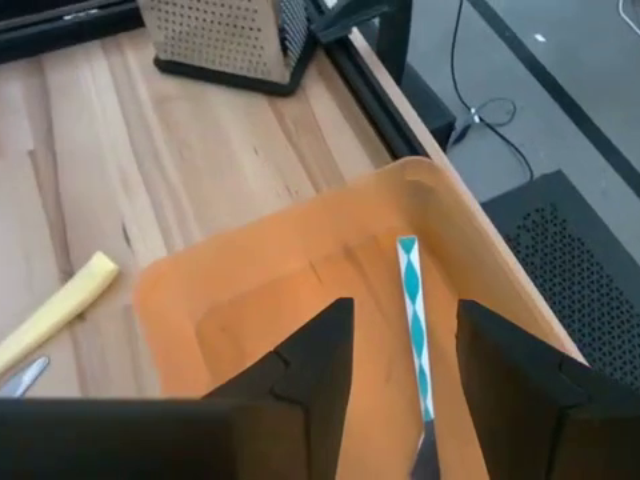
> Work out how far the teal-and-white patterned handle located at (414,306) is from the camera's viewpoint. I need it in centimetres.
28.1 cm
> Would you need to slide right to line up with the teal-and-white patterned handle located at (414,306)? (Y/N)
Y
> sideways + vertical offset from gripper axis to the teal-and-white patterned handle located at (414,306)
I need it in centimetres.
right 1.7 cm; down 8.2 cm
